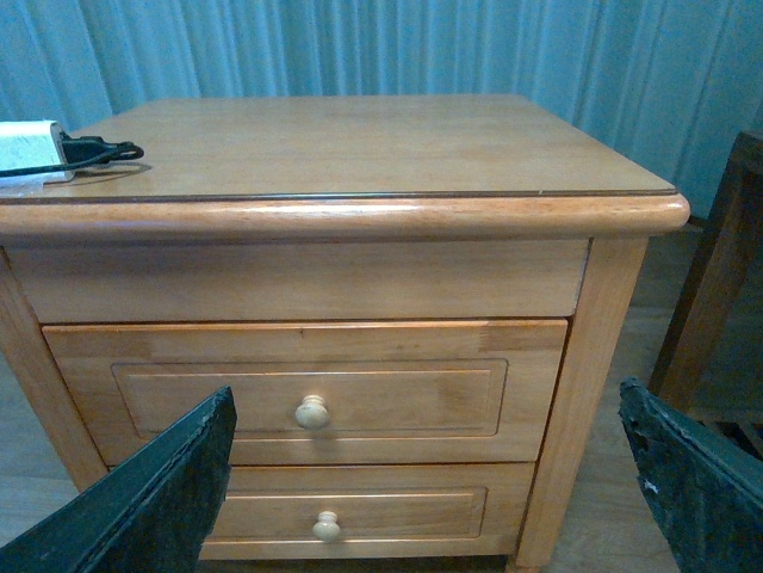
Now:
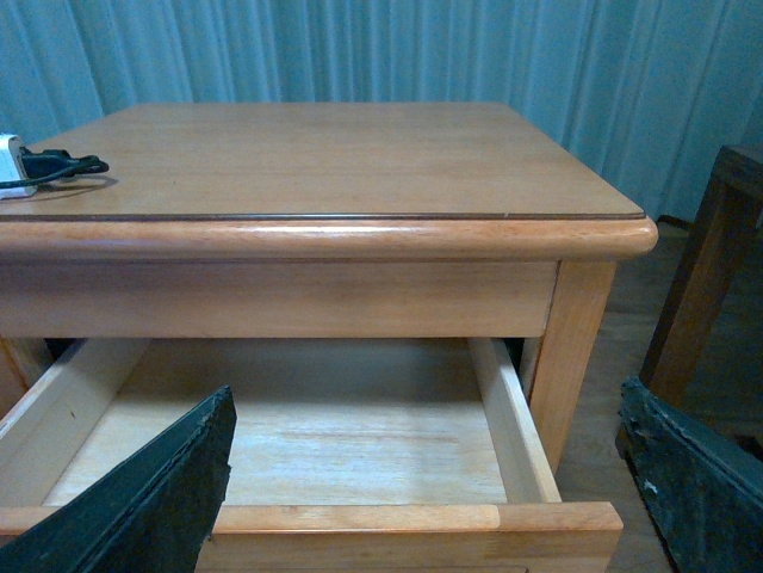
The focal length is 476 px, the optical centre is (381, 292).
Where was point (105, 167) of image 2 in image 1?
[140, 153]
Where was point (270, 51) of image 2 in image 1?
[278, 51]
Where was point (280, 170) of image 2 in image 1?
[309, 155]
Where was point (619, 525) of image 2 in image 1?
hidden
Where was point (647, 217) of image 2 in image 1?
[679, 193]
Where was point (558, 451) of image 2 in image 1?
[583, 437]
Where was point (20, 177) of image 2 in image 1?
[61, 161]
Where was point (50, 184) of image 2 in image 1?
[86, 170]
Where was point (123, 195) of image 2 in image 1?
[158, 179]
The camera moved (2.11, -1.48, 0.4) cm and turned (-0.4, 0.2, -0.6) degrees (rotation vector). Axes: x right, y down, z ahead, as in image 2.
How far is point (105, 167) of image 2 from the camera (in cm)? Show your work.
Same point in image 1: (140, 153)
Lens distortion: small
With the camera's turn undone = (140, 153) rotated by (0.4, -0.2, 0.6) degrees = (139, 147)
Parallax in x = 139 − 105 = 34 px
Pixels from centre = 139 − 381 = -242 px
Depth = (focal length × move right − pixels from centre × move ahead) ÷ parallax = (476 × 2.11 − (-242) × 0.4) ÷ 34 = (1004.36 − (-96.8)) ÷ 34 = 1101.16 ÷ 34 = 32.4 cm
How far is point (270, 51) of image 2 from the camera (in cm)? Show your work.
Same point in image 1: (278, 51)
Lens distortion: small
With the camera's turn undone = (278, 51) rotated by (0.4, -0.2, 0.6) degrees = (278, 46)
Parallax in x = 278 − 270 = 8 px, too small to triangulate
Depth ≈ 106.7 cm
